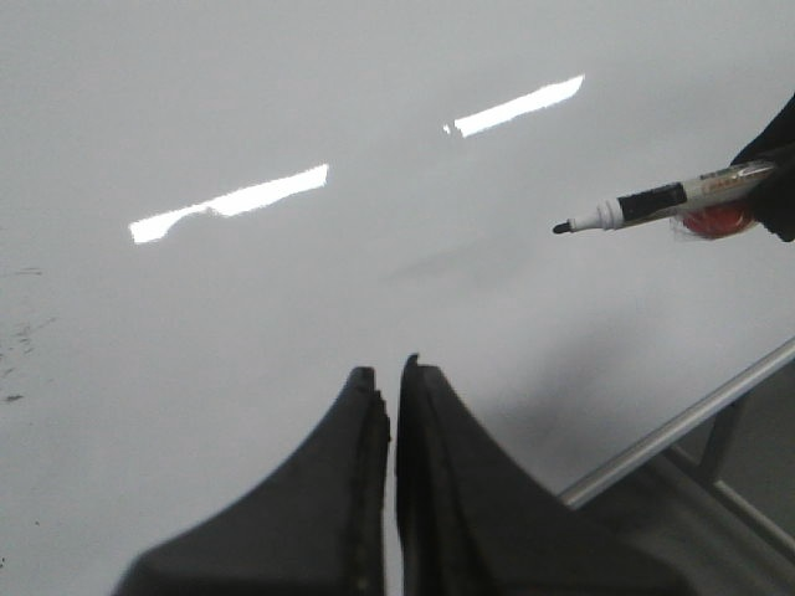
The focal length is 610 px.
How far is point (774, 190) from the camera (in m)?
0.263
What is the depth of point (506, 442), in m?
0.436
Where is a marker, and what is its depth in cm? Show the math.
Pixel: (727, 185)
Endpoints: (672, 183), (681, 212)
Size in pixels = sqrt((681 - 672)^2 + (212 - 183)^2) = 30 px
Physical size ≈ 1.4 cm
Depth = focal length * physical size / size in pixels = 610 * 1.4 / 30 = 28.5 cm
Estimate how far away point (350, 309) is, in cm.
38.8
